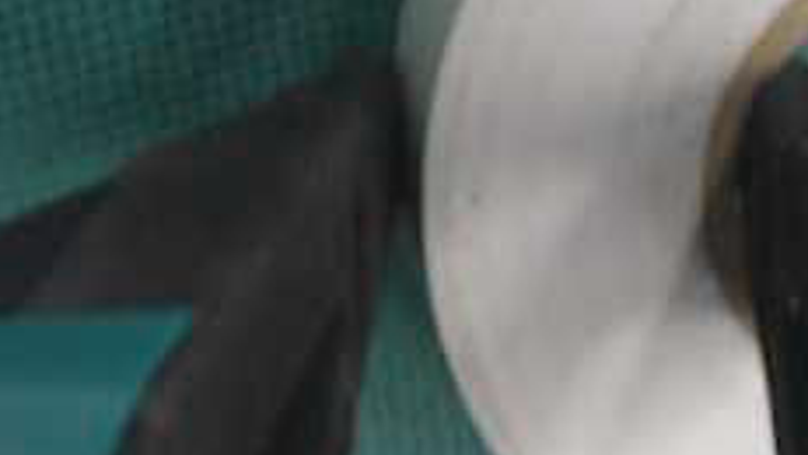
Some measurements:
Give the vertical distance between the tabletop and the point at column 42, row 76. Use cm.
0.0 cm

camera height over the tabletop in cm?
15.5 cm

